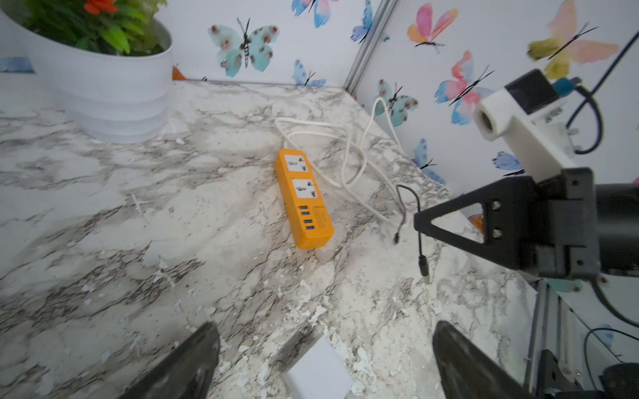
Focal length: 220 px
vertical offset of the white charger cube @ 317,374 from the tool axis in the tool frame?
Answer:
14.1 cm down
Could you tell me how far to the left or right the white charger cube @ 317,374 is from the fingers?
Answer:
0.5 cm left
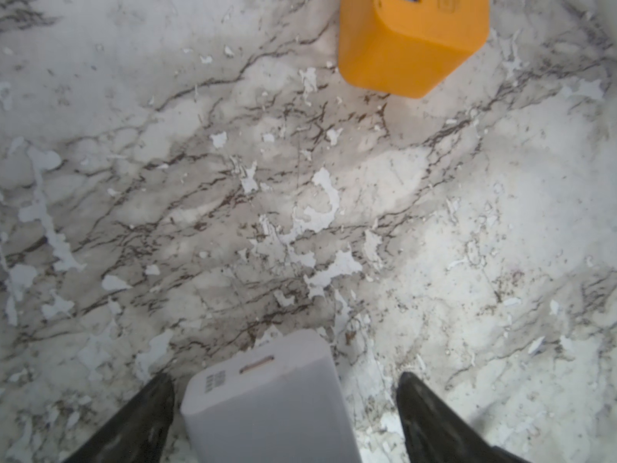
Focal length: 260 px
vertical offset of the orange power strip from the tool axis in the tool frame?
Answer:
10.4 cm up
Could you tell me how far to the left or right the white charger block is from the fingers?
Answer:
0.4 cm left
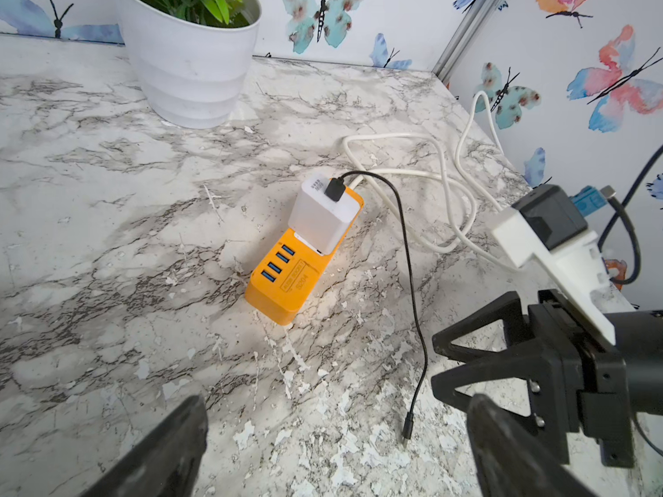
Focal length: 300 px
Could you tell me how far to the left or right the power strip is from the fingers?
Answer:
4.5 cm left
